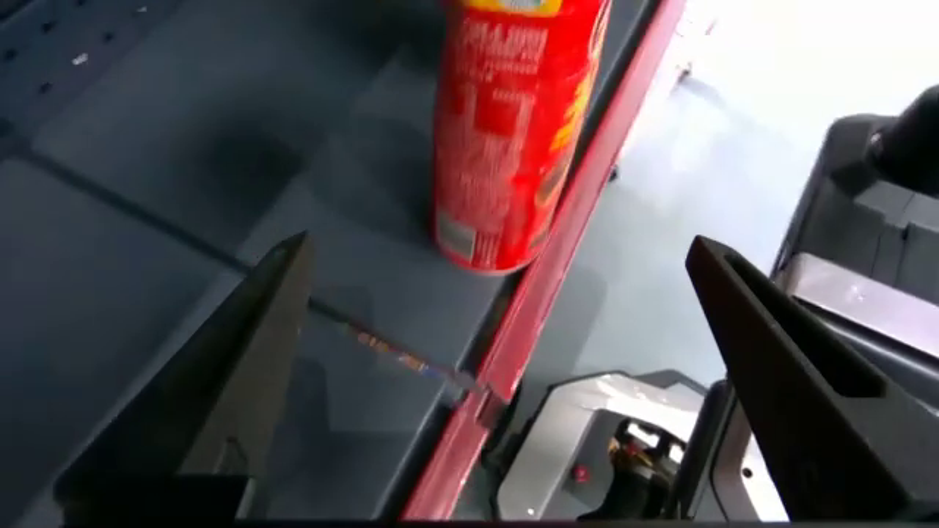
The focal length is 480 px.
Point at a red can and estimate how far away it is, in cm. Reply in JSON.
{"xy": [523, 44], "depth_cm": 13.9}
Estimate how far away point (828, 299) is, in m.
0.414
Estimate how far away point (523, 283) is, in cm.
26.5
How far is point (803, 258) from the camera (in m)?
0.434
